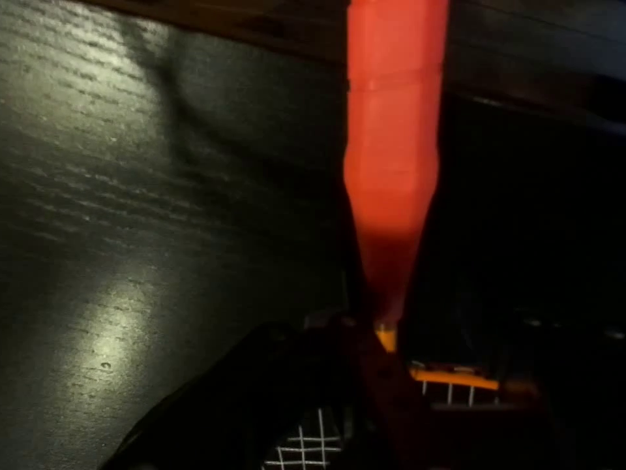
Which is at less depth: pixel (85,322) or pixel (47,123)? Pixel (47,123).
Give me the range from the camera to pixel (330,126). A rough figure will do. 15 cm.
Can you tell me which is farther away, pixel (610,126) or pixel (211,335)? Pixel (211,335).
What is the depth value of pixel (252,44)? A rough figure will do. 14 cm.
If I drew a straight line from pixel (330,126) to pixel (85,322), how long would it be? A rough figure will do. 12 cm.
